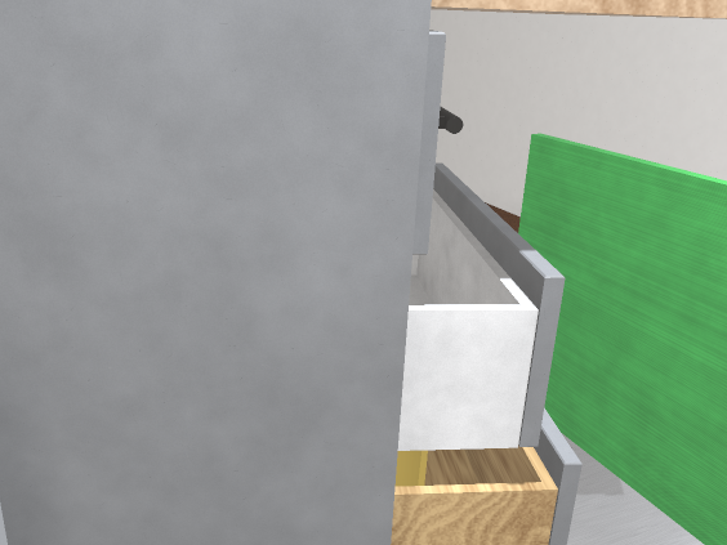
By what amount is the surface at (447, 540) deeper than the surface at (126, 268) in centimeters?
10.8
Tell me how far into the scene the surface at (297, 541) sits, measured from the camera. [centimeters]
42.6
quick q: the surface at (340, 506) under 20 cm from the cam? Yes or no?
No.
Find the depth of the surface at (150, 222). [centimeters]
34.5
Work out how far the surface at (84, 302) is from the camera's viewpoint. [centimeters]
35.5
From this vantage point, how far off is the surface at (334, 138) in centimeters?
34.1
